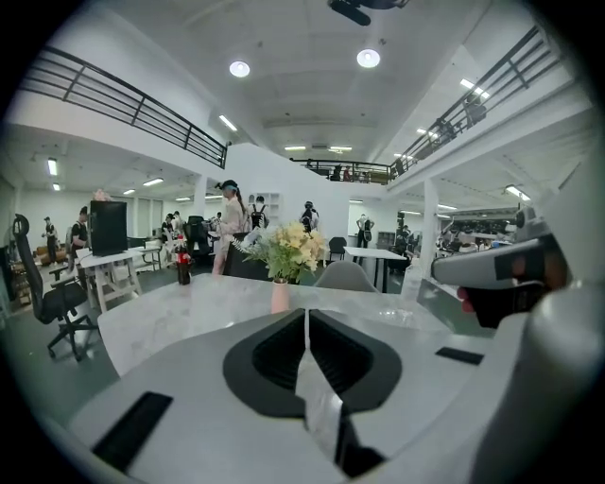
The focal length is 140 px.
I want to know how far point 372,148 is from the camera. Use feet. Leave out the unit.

19.7

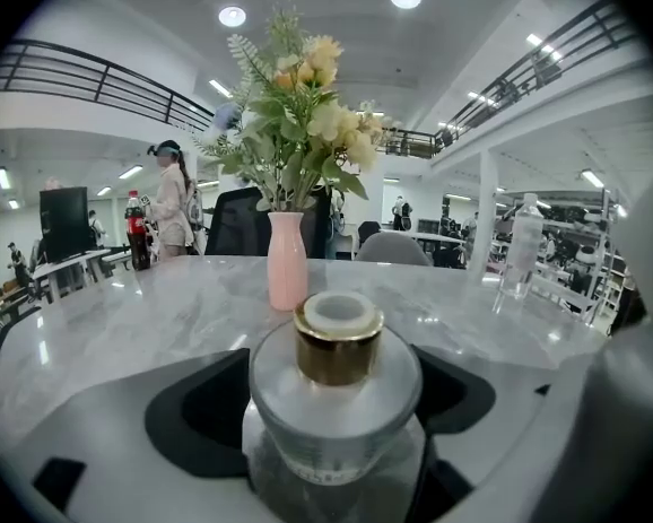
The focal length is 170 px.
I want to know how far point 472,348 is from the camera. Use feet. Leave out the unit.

0.5

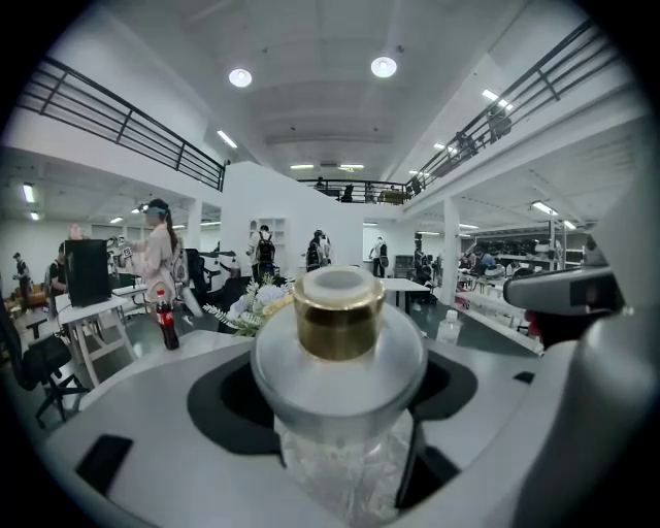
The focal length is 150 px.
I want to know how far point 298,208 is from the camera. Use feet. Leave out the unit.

12.0

